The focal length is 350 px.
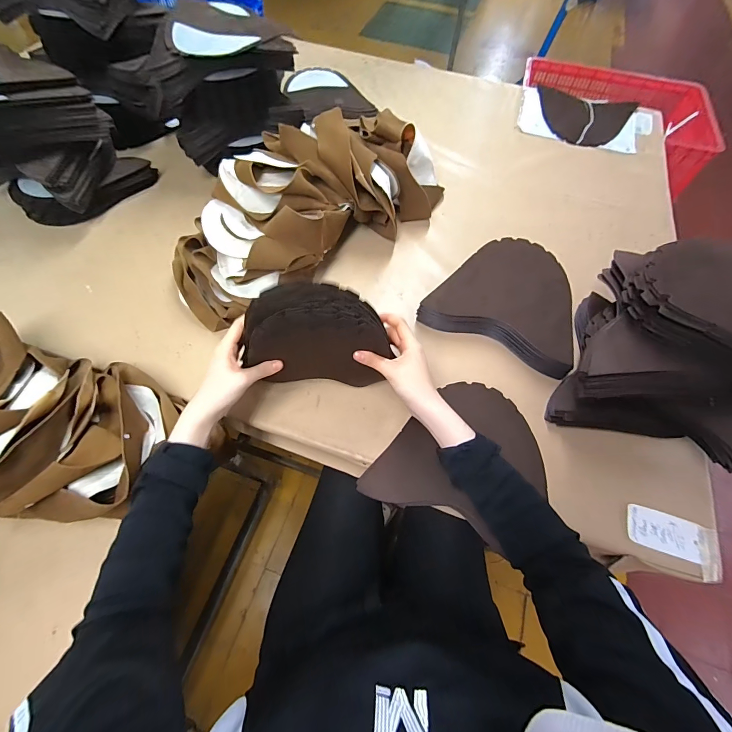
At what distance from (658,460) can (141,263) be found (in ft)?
3.008

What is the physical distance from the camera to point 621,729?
0.774 ft

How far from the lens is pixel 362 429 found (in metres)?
0.527

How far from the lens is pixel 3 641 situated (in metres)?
0.432

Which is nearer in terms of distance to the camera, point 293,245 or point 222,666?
point 293,245

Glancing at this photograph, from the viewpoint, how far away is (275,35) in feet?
1.993

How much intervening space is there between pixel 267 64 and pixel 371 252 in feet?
1.197

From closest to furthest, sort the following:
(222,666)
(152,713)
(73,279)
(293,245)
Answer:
(152,713) → (293,245) → (73,279) → (222,666)

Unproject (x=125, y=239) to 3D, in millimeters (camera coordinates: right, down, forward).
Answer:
(-466, -245, 676)

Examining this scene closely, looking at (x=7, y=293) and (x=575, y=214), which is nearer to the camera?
(x=7, y=293)

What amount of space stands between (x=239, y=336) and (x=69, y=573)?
1.340 ft

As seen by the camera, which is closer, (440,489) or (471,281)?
(440,489)

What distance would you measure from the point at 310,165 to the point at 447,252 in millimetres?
308

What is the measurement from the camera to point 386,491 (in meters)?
0.482

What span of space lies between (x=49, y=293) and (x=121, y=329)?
14.9 cm

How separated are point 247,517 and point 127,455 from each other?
74.2 centimetres

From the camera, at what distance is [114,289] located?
627 mm

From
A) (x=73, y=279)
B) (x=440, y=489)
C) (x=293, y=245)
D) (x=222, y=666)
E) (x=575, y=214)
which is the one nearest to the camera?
(x=440, y=489)

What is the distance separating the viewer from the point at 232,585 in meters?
1.011

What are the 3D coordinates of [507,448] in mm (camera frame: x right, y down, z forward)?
(204, 119, 502)

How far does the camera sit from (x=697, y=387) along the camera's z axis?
42.7 cm

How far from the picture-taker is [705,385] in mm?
422

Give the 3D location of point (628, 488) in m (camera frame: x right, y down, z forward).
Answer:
(0.370, 0.173, 0.491)
